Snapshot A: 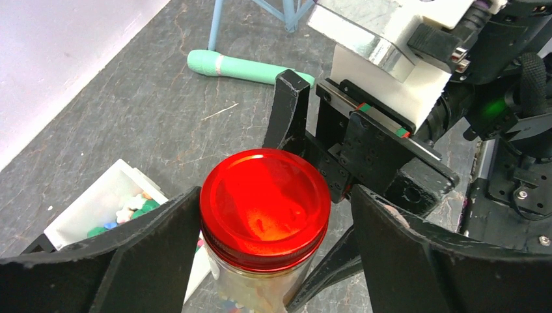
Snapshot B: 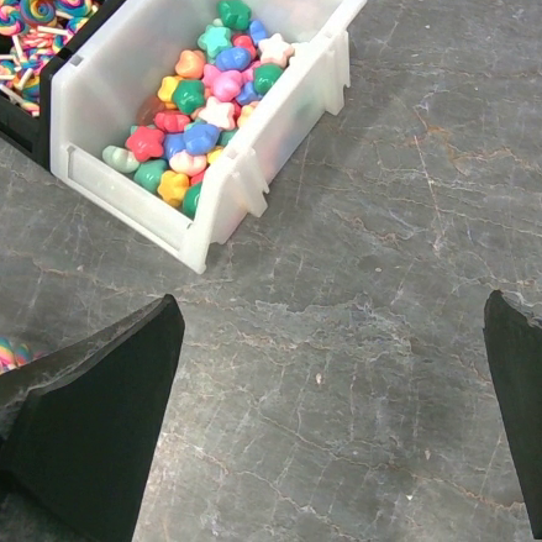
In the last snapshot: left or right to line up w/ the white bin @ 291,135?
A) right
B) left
B)
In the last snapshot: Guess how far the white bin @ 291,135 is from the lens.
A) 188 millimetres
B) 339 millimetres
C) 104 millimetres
B)
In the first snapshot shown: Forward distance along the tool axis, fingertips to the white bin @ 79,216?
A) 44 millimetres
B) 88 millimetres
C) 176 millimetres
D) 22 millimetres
B)
